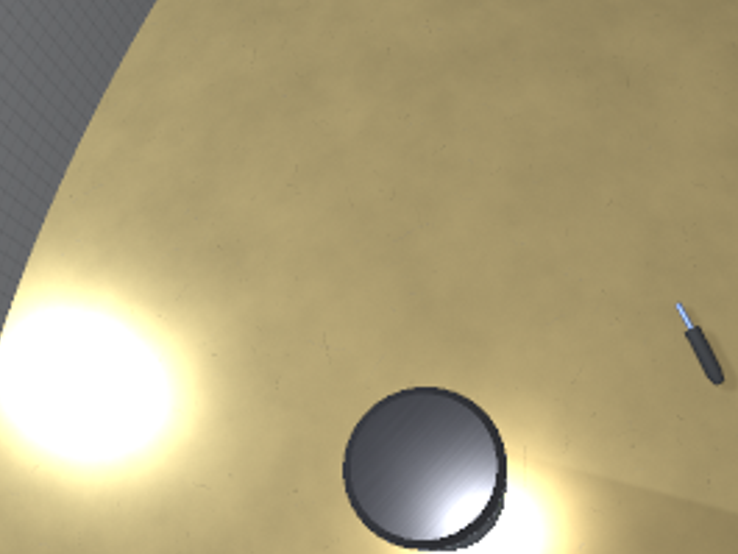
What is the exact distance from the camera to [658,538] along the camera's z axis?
0.326 metres

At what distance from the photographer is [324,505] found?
14.59 inches

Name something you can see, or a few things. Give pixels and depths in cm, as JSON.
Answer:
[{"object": "can", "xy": [427, 471], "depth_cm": 24.9}, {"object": "plug", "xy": [703, 349], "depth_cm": 35.4}]

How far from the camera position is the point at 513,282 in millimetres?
403

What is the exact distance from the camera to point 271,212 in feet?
1.500

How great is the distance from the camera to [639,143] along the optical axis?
1.401 feet

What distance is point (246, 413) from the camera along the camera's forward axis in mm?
403

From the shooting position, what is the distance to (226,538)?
1.226 ft

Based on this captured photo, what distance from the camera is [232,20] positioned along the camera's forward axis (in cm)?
54.8

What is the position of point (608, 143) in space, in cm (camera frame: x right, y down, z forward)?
(15.9, -9.6, 43.1)
